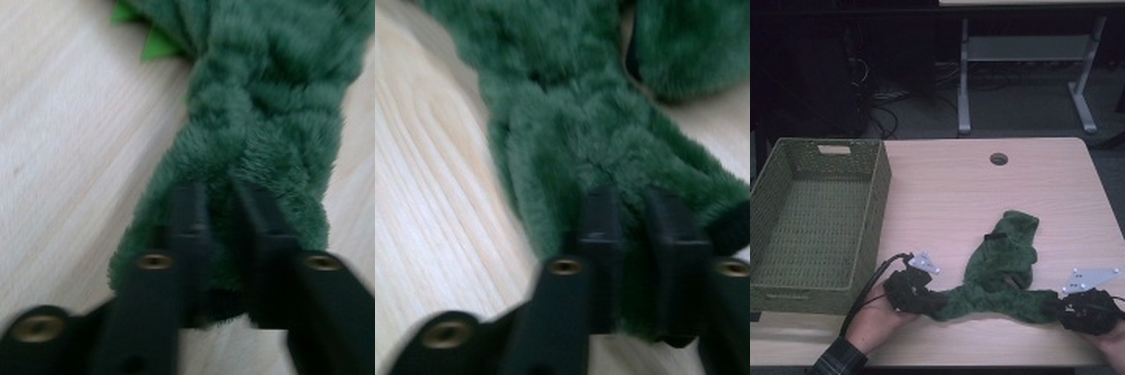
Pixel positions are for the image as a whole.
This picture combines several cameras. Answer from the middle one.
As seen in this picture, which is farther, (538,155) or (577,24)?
(577,24)

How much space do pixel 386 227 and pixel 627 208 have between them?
0.302 feet

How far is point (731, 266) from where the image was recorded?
6.5 centimetres

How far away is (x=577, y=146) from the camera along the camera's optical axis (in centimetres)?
10.5

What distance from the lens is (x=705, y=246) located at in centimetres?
6.8

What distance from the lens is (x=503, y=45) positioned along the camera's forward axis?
0.138m

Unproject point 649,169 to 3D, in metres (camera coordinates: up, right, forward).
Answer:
(0.005, 0.025, 0.096)

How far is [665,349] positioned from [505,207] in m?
0.072

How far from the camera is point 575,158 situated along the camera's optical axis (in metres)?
0.103

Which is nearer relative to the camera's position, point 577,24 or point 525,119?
point 525,119

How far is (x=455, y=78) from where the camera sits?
6.11 inches

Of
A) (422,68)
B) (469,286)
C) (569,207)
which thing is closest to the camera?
(569,207)

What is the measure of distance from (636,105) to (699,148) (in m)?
0.026

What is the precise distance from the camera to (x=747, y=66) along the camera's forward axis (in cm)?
12.6

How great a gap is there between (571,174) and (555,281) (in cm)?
4.2

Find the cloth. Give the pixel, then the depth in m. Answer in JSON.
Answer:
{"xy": [577, 133], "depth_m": 0.108}

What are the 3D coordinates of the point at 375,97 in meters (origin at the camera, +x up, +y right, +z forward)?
(0.040, -0.082, 0.158)

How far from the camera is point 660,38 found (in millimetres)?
109
